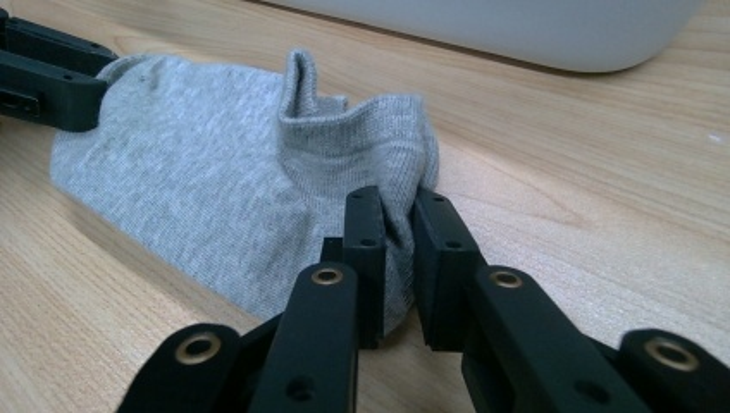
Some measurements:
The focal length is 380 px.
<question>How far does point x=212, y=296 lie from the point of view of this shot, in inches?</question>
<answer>4.2 inches.</answer>
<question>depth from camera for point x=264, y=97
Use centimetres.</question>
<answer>13.4 centimetres.</answer>
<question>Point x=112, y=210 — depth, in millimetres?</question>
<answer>116 millimetres.</answer>
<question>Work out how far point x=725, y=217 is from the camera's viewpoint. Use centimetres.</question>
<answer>10.4 centimetres.</answer>
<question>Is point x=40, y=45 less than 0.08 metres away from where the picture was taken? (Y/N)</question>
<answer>N.</answer>
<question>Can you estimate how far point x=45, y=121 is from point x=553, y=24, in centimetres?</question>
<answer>18.8 centimetres.</answer>
